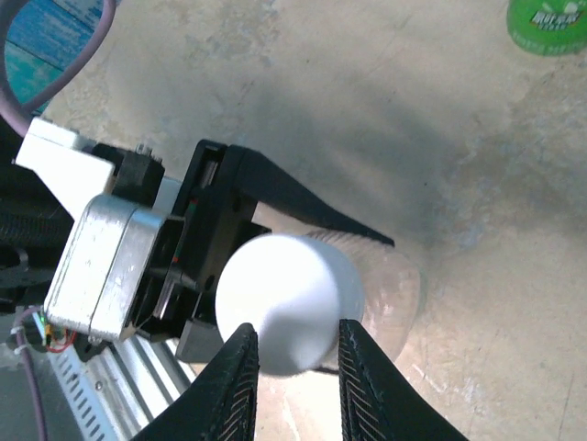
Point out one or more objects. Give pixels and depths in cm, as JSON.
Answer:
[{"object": "white cap", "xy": [289, 294], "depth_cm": 9.7}]

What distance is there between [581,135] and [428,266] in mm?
140

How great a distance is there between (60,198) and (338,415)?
0.26 meters

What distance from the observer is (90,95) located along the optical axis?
19.01 inches

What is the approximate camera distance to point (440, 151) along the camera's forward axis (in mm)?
287

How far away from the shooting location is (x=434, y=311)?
0.27m

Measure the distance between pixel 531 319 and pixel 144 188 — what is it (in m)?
0.26

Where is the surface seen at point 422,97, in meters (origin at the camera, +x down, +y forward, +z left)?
(-0.101, 0.300, -0.108)

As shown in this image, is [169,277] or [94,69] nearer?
[169,277]

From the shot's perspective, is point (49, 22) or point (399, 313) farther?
point (49, 22)

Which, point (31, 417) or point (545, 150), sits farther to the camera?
point (31, 417)

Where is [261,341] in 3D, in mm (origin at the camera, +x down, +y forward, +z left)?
(33, 98, 9)

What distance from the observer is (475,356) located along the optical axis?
0.825ft

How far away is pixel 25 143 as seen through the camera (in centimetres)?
11.3

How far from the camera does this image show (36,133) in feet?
0.37

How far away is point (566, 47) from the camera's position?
0.826ft

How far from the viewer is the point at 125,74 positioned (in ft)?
1.51

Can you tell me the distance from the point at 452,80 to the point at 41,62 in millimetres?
576
